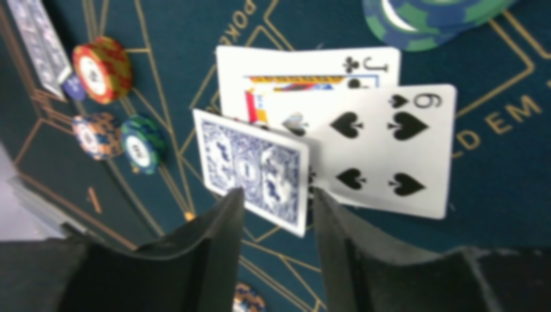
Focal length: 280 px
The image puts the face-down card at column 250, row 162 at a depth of 18 cm.
